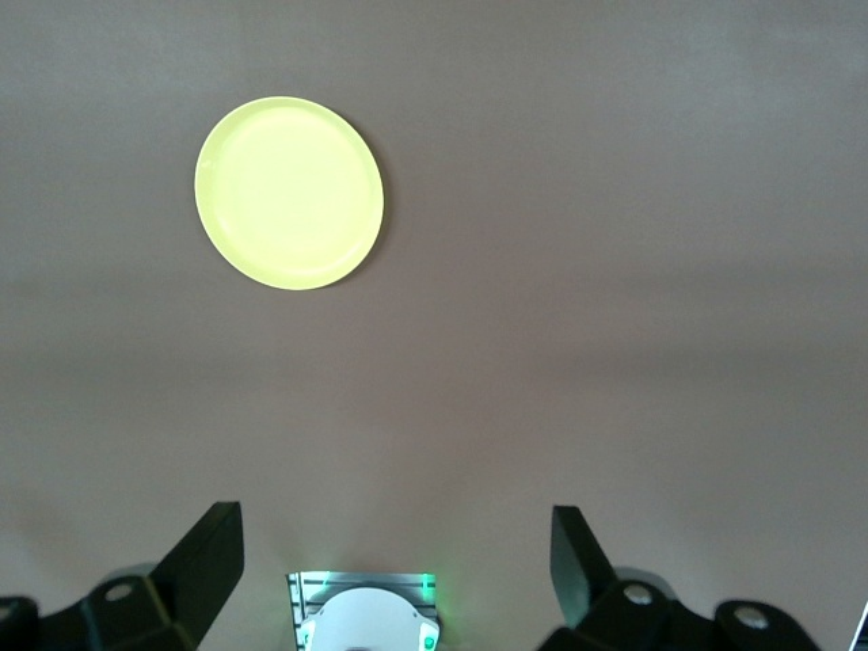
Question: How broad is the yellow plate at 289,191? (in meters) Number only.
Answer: 0.188

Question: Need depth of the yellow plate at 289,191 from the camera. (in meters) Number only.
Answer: 0.527

